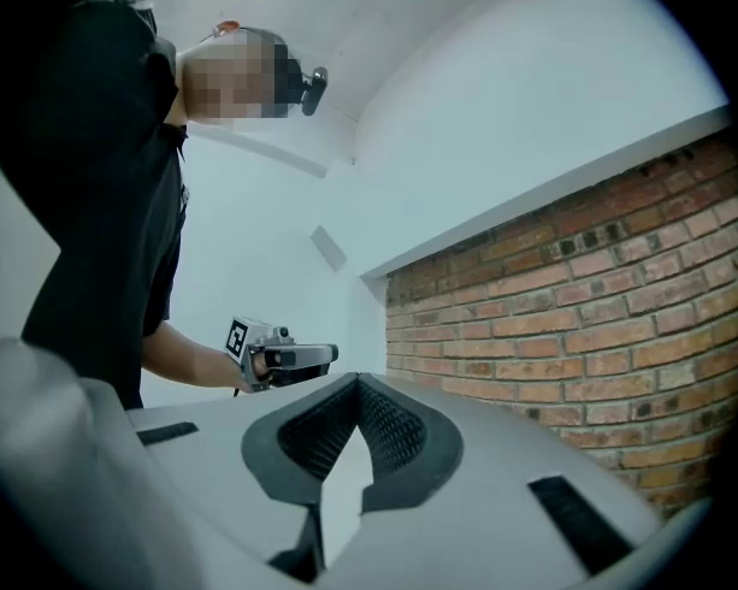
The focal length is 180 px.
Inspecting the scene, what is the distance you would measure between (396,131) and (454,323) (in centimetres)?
102.7

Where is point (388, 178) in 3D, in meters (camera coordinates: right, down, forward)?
(0.096, -0.563, 0.787)

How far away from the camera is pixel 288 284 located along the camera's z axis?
2.642 feet

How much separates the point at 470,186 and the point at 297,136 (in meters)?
1.218

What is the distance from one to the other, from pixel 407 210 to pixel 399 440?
0.707m

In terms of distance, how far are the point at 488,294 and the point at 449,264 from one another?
0.187 metres

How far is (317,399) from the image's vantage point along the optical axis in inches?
2.73

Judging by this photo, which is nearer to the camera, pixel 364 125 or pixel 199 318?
pixel 199 318

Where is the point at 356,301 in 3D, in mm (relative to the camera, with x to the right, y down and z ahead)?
(-56, 31, 835)

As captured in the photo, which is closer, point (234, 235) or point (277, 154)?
point (234, 235)

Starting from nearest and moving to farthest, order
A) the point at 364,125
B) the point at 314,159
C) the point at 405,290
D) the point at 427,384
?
the point at 427,384
the point at 405,290
the point at 314,159
the point at 364,125

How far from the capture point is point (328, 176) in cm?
104.1

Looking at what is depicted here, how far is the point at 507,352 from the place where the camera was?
1.407ft

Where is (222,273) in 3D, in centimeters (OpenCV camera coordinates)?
(-62.8, -8.6, 64.6)

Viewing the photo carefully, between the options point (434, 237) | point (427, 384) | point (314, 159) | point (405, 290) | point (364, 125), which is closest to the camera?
point (434, 237)

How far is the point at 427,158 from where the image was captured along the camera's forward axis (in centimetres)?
58.2

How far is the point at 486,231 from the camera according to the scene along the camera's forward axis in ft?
1.724

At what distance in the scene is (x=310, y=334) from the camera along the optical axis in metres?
0.806

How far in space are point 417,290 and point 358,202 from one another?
62.9cm

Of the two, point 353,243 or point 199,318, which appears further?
point 353,243

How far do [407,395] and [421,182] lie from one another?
72.2cm

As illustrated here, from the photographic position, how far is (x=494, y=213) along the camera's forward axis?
0.405m

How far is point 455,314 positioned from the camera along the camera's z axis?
58.8 centimetres
